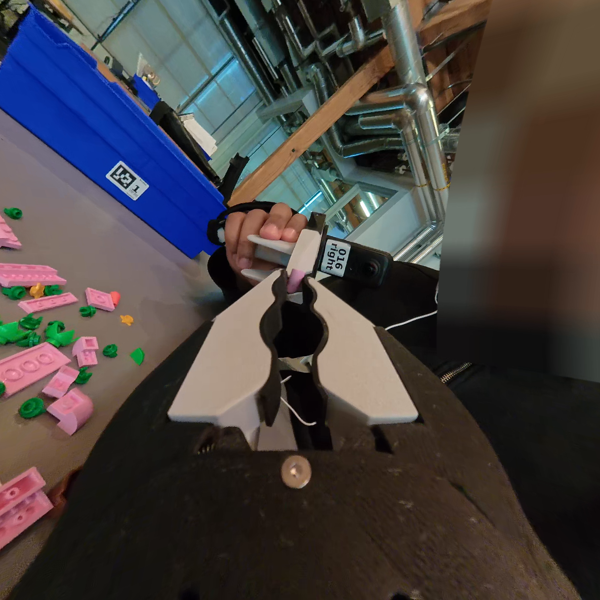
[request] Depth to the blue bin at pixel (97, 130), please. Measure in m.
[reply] 0.302
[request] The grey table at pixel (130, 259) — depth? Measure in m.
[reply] 0.267
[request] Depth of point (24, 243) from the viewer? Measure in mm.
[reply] 172
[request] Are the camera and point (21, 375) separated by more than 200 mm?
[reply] no
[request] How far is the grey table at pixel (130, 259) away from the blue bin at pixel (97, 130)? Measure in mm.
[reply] 176
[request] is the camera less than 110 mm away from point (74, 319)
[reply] no
